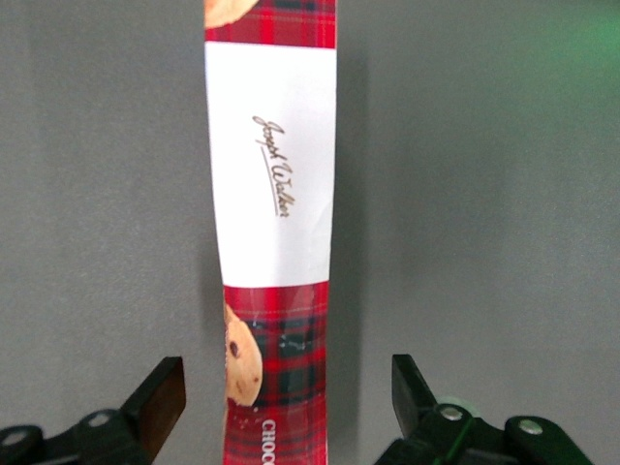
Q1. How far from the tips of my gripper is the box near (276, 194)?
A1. 84 millimeters

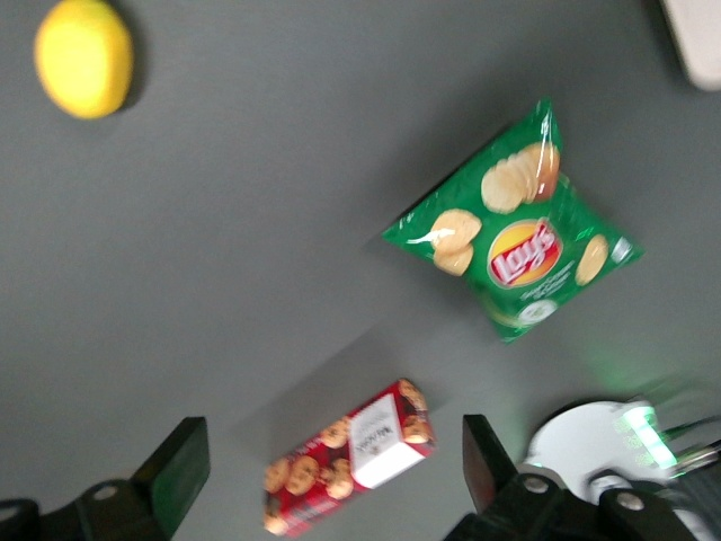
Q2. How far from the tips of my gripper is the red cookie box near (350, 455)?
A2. 379 millimeters

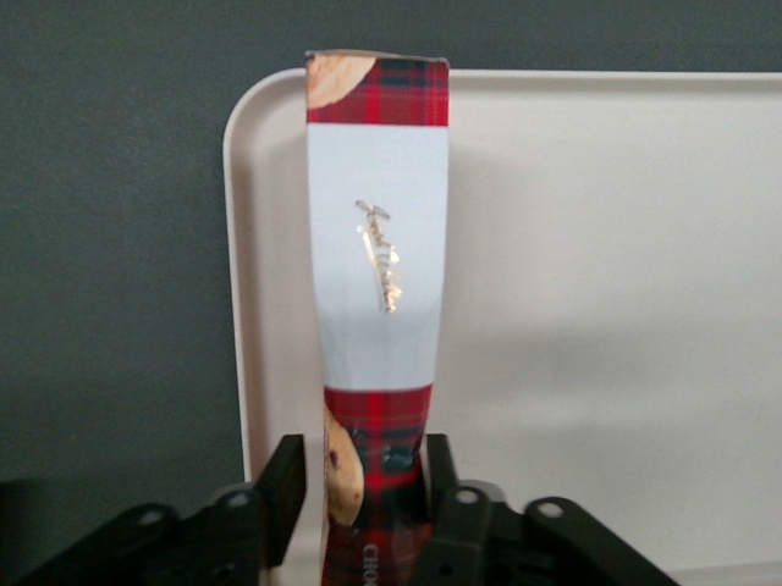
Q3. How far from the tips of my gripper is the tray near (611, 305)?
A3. 151 millimeters

